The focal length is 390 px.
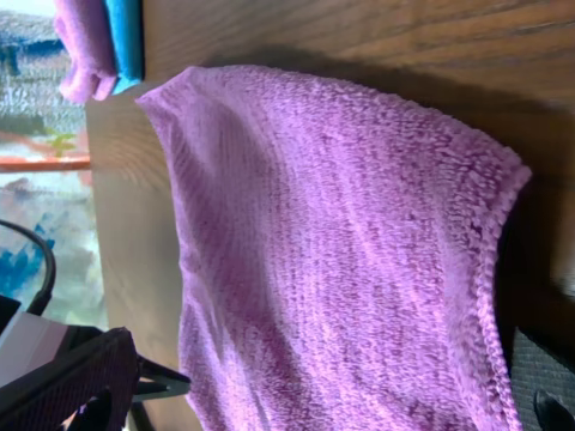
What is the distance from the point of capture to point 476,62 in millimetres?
99

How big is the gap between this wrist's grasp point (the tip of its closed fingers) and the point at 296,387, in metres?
0.10

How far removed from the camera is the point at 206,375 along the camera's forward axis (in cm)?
28.1

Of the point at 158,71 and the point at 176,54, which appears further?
the point at 158,71

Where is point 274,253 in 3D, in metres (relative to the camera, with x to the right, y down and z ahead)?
(-0.006, 0.018, 0.190)

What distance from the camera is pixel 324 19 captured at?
15.0 centimetres

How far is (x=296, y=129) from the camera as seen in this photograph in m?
0.15

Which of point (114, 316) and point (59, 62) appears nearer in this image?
point (114, 316)

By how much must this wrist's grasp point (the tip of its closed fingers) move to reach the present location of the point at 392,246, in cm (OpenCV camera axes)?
(2.7, -2.4, 3.0)

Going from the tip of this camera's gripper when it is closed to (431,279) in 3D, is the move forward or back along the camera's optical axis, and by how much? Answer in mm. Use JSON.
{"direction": "forward", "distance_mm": 19}

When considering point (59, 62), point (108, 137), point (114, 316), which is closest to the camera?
point (108, 137)

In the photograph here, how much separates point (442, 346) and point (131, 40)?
0.39 meters

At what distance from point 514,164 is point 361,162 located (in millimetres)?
49

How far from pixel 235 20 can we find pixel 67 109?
1.08 metres

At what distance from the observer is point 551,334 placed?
0.296 ft

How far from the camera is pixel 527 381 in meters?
0.08

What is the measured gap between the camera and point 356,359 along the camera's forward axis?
0.15 metres

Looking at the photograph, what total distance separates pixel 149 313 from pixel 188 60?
352mm

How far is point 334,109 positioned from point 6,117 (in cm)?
121.0

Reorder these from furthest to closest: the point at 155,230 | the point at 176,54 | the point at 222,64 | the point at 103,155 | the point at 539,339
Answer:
the point at 103,155 → the point at 155,230 → the point at 176,54 → the point at 222,64 → the point at 539,339

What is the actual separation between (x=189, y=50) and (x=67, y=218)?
3.459ft

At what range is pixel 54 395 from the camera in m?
0.07

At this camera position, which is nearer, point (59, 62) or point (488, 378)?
point (488, 378)

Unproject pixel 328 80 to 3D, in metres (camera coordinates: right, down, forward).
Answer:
(0.015, -0.047, 0.134)

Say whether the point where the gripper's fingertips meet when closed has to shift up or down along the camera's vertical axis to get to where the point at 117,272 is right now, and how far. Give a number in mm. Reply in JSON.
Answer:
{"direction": "down", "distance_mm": 69}

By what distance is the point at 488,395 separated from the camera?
95 millimetres

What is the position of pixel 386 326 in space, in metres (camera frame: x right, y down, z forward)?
(0.035, 0.039, 0.134)
